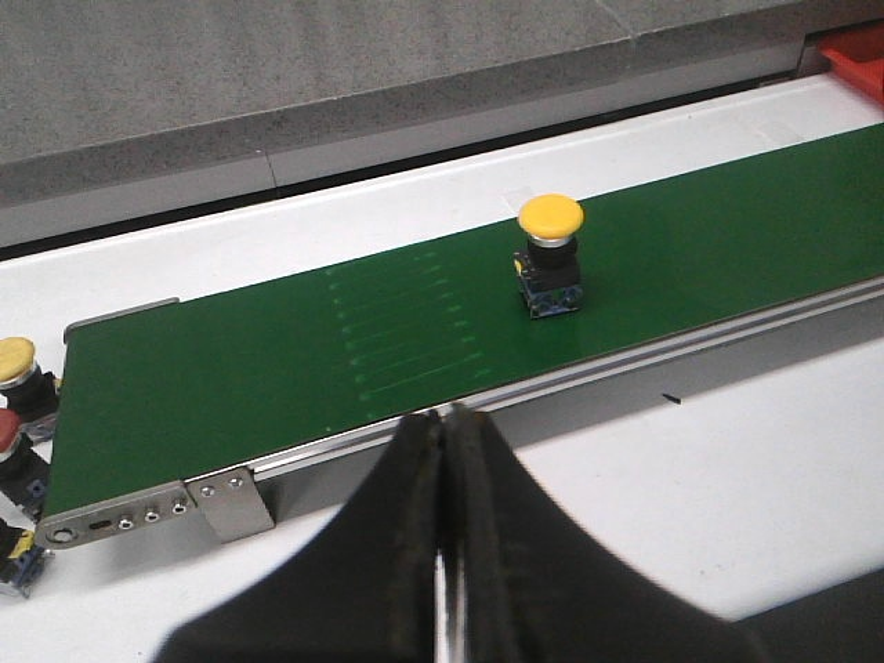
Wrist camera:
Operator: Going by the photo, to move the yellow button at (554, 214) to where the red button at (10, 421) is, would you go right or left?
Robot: left
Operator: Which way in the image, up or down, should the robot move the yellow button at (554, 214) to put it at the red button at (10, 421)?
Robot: down
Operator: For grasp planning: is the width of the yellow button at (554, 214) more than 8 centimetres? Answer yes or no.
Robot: no
